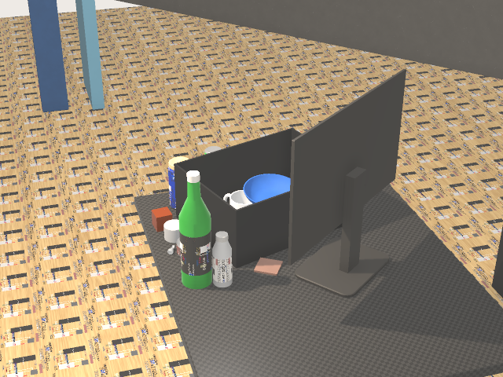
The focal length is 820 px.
What's the distance between the tile @ x=268, y=266 and the bottle @ x=222, y=261?
I get 0.16 metres.
Is the monitor @ x=342, y=187 nearer than 4 metres to the camera or not? (yes/no)
yes
the depth at the spot at pixel x=229, y=108?
Estimated at 4.84 metres.
does the spot at pixel x=488, y=155 sit closer to the lens than the cube @ x=160, y=217 does
(yes/no)
no
Under 1.3 metres from the camera, the tile @ x=268, y=266? (yes/no)
no
